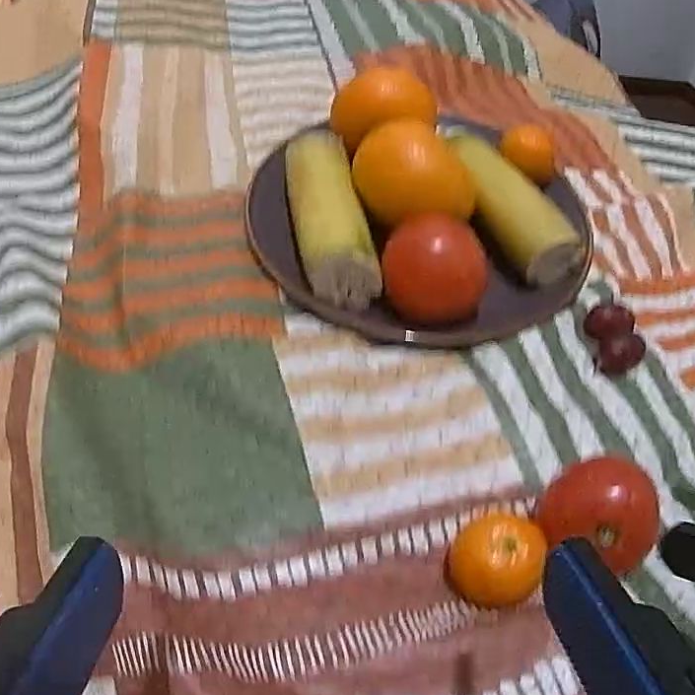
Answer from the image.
Prompt: If every pixel's x is replaced by image width minus x, does the red tomato at (434, 259) then sit to the left or right of the large tomato at (604, 500)?
Response: right

Prompt: Which side of the red tomato at (434, 259), right or left in the image, would need padding to protect it from a sideways knock against the large tomato at (604, 500)?
Response: right

Prompt: Cropping slivers off the image's lower edge, which object is lost sooner, the red tomato at (434, 259) or the large tomato at (604, 500)?
Response: the large tomato

